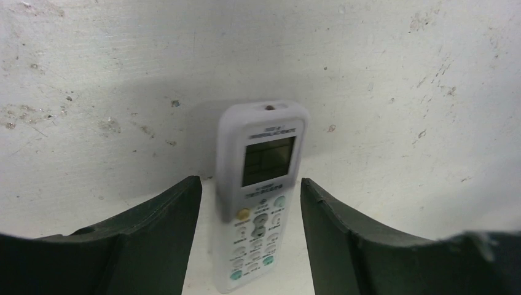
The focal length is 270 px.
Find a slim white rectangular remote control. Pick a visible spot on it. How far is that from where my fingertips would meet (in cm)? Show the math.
Where the fingertips would meet: at (249, 181), depth ≈ 14.9 cm
Slim white rectangular remote control: at (258, 203), depth ≈ 15.2 cm
Ahead = object depth − fingertip depth = 15.2 − 14.9 = 0.3 cm
Right of the fingertips ≈ 0.5 cm
Down from the fingertips ≈ 1.3 cm
Total distance = √(ahead² + right² + down²) = √(0.3² + 0.5² + 1.3²) = 1.4 cm
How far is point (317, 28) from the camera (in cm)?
13.2
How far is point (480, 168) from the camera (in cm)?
23.6
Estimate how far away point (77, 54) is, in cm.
11.0
